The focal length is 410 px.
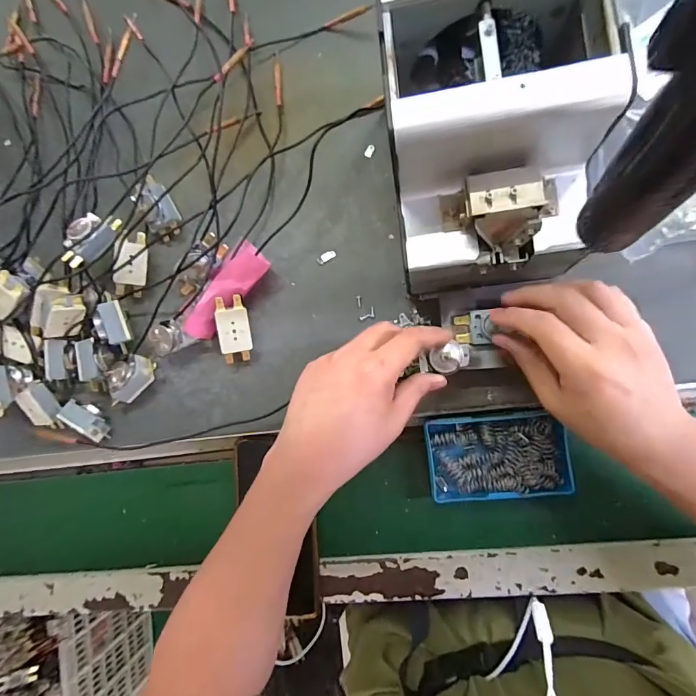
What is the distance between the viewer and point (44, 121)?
1.414 feet

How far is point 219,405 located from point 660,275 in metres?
0.392

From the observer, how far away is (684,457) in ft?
0.831

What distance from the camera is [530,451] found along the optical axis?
0.346 meters

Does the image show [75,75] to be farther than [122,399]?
Yes

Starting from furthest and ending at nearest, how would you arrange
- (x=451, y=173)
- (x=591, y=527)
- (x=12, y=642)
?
(x=12, y=642) → (x=591, y=527) → (x=451, y=173)

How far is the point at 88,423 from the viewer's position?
371 millimetres

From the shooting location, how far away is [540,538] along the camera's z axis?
14.14 inches

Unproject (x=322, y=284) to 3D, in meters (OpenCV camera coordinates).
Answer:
(-0.023, -0.059, 0.381)

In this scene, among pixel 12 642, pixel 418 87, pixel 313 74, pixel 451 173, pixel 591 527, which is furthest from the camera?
pixel 12 642

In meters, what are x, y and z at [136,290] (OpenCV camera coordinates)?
(-0.204, -0.055, 0.397)

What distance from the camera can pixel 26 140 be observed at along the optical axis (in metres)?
0.434

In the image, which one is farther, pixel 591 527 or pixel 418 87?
pixel 591 527

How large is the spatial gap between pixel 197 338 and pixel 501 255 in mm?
266

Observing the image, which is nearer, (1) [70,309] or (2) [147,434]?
(1) [70,309]

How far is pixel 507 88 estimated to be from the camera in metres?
0.220

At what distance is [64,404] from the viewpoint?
1.269 feet

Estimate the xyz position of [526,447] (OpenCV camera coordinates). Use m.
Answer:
(0.150, 0.084, 0.347)

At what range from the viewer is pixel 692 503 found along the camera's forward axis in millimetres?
260

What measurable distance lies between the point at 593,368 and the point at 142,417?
0.385 meters

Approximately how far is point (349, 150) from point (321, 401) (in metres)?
0.231

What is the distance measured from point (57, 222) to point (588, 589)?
588 mm

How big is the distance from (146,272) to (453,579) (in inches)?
15.79
